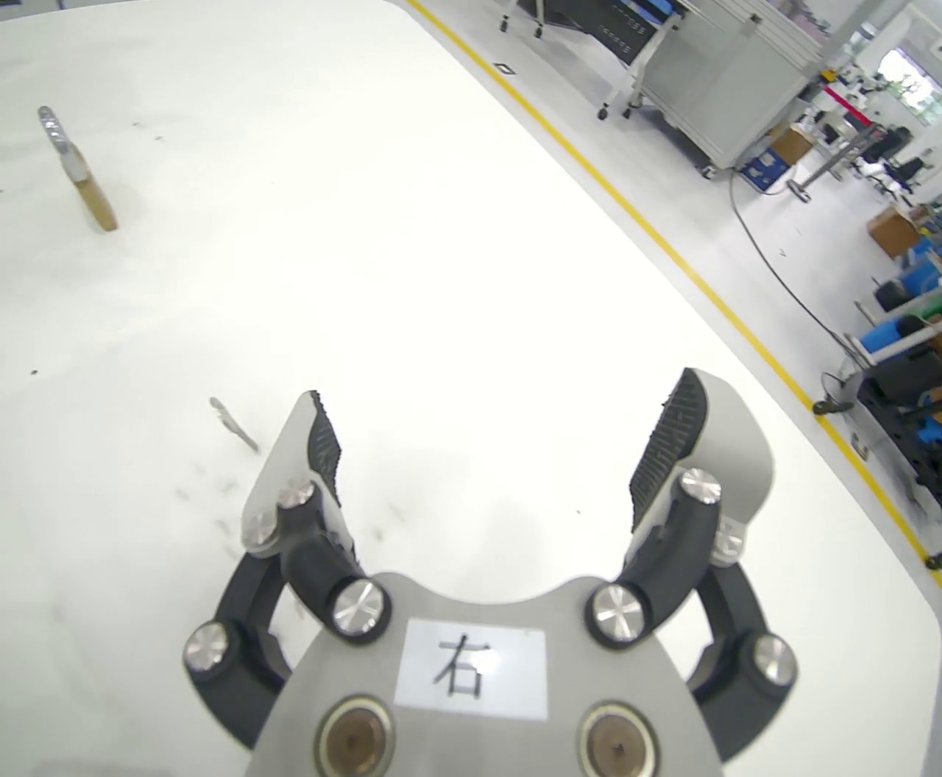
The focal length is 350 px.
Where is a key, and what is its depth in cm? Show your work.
Position in the image: (235, 425)
Edge pixels: (209, 398), (256, 452)
Apparent size = √((256 - 209)² + (452 - 398)²) = 72 px
Physical size ≈ 3.7 cm
Depth = focal length · physical size / apparent size = 350 · 3.7 / 72 = 18.0 cm
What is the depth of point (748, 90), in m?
2.253
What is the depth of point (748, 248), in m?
2.254
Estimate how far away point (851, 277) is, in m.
2.715
